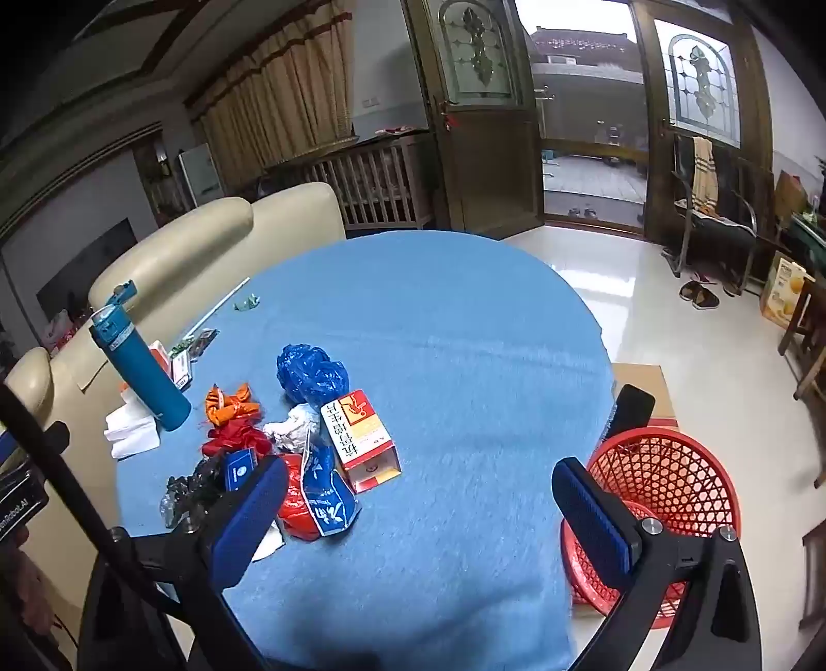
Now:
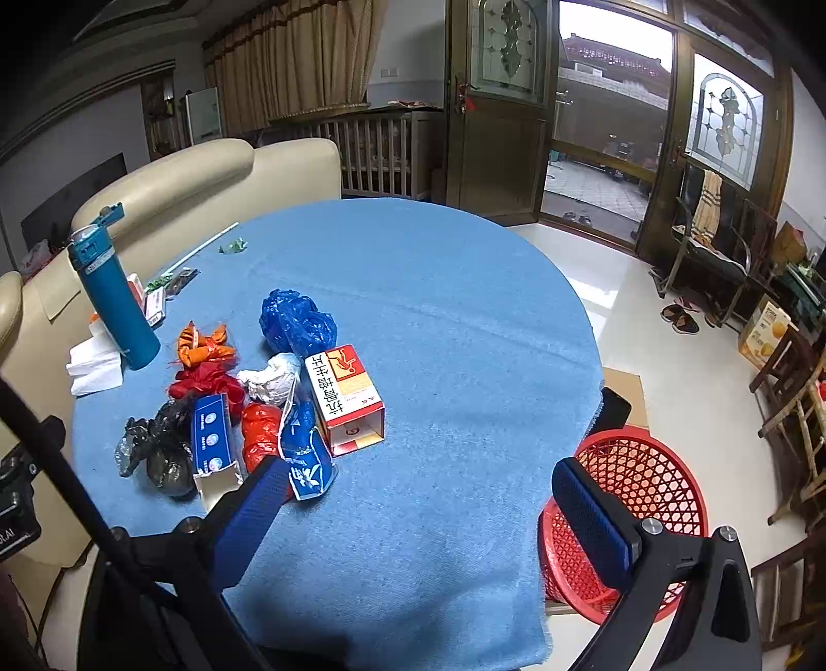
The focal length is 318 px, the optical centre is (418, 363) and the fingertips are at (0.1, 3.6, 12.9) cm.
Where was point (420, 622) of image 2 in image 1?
[445, 638]
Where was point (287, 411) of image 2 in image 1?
[306, 458]
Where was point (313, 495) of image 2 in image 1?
[337, 530]
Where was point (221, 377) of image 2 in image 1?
[249, 432]
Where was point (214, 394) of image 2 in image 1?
[243, 448]
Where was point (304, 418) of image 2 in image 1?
[326, 462]
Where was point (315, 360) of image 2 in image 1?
[329, 408]
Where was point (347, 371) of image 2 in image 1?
[358, 415]
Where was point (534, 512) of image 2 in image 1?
[549, 525]
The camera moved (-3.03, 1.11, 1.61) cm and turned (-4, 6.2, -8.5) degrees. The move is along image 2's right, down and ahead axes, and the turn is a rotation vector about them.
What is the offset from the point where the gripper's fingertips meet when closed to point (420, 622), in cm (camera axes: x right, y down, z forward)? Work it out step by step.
Match in image 1: (445, 638)
Lens distortion: too large to triangulate
Depth ≈ 16.0 cm
Right of the camera ≈ 0.1 cm
Down from the camera ≈ 17.3 cm
Offset = (right, down, depth) − fingertips = (0.1, 17.3, 16.0) − (0.1, 3.6, 12.9) = (0.0, 13.7, 3.1) cm
Between the fingers? no
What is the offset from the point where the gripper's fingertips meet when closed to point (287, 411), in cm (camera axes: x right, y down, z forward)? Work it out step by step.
Match in image 1: (306, 458)
Lens distortion: small
With the camera's turn undone = (306, 458) rotated by (4, -6.2, 8.5) degrees = (256, 418)
Parallax in x = 256 − 287 = -31 px
Pixels from centre = 256 − 418 = -162 px
Depth = (focal length × move right − pixels from centre × move ahead) / parallax = (318 × (-3.03) − (-162) × 1.61) / (-31) = (-963.54 − (-260.82)) / (-31) = -702.72 / (-31) = 22.7 cm
Right of the camera ≈ -10.0 cm
Down from the camera ≈ 3.7 cm
Offset = (right, down, depth) − fingertips = (-10.0, 3.7, 22.7) − (0.1, 3.6, 12.9) = (-10.1, 0.1, 9.8) cm
Between the fingers? no
